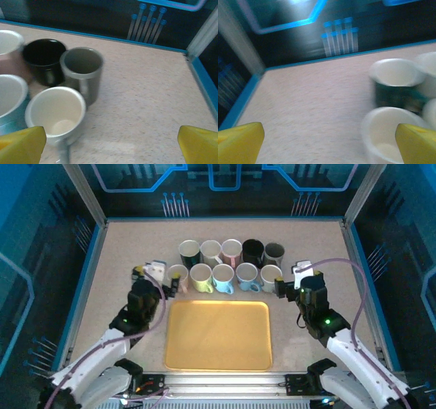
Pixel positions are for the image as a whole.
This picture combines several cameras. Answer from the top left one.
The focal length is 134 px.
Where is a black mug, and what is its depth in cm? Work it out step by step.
Location: (44, 58)
Edge pixels: (42, 84), (45, 38)
Apparent span = sqrt((45 - 42)^2 + (84 - 38)^2) = 46 px
True span: about 10.0 cm
Depth = focal length * true span / apparent span = 134 * 10.0 / 46 = 29.1 cm
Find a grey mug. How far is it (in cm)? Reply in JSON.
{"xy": [83, 68], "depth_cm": 29.4}
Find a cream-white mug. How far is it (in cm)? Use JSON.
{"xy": [56, 110], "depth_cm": 26.0}
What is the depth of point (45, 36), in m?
0.474
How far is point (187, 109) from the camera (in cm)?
35.8
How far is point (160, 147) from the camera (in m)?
0.282
